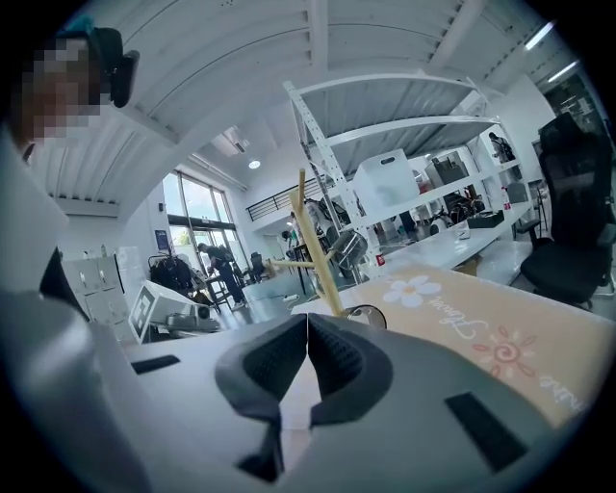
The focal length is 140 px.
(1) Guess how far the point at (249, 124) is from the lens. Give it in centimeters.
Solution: 341
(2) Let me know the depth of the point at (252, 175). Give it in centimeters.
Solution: 576
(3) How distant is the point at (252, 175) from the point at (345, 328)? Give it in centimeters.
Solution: 685
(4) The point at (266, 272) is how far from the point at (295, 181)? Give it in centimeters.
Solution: 379
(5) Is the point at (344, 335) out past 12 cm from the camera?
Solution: No
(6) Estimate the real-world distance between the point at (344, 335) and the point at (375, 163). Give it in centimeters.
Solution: 72
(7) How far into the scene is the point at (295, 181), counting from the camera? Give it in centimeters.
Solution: 575
